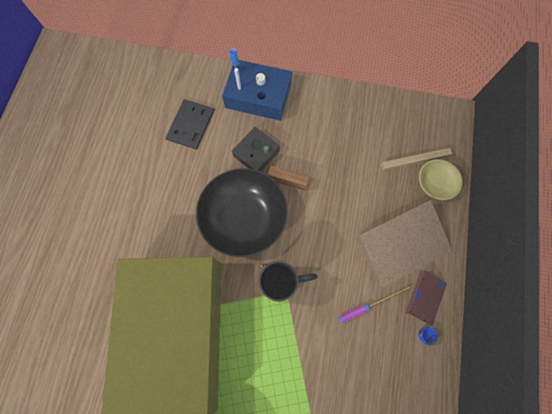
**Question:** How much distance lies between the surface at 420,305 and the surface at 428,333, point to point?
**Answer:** approximately 5.3 cm

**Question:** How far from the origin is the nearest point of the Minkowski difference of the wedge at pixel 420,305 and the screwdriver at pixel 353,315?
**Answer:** approximately 0.9 cm

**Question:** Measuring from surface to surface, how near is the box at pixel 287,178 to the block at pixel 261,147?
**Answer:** approximately 1.5 cm

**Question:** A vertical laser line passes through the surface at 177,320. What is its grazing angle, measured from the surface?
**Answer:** approximately 90°

